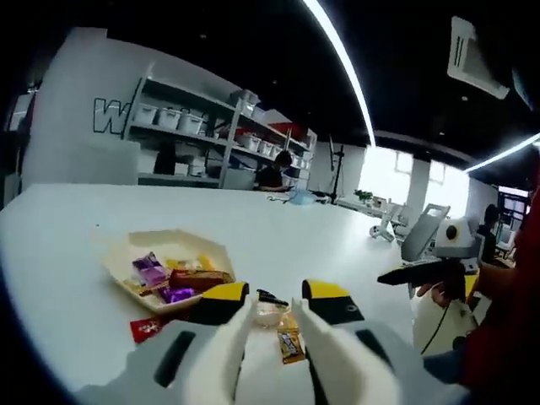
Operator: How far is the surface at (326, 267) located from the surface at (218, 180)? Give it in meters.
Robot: 2.29
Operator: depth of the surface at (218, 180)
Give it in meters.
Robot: 2.43
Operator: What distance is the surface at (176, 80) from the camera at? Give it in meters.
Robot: 1.98
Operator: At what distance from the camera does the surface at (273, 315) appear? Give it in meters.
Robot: 0.18
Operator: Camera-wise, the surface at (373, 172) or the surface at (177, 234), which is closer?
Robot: surface at (177, 234)
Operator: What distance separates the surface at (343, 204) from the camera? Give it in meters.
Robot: 3.03
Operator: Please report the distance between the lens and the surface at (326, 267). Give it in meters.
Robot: 0.37
